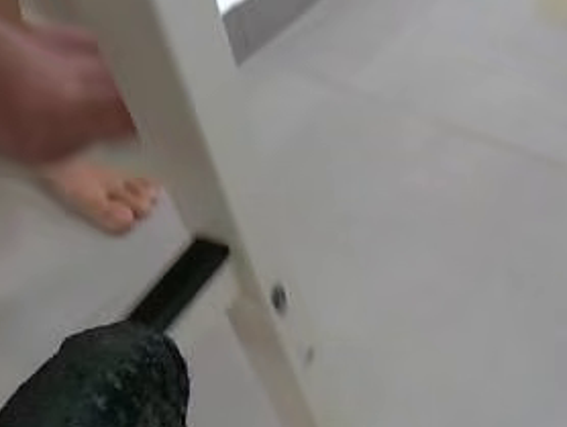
**Question:** Between point <400, 141> and point <288, 21>, which is further from where the shot was taken?
**Answer:** point <288, 21>

**Question:** For point <523, 123> and point <45, 391>, whose distance to the camera is larger?
**Answer:** point <523, 123>

**Question:** What's the depth to point <557, 9>, in millimeters?
**Answer:** 986 mm

**Question:** distance from point <557, 9> to point <45, 391>, in millimeters?
**Answer:** 1007 mm

**Question:** What's the distance from my viewpoint to point <84, 246>, in millimeters?
**Answer:** 894 mm

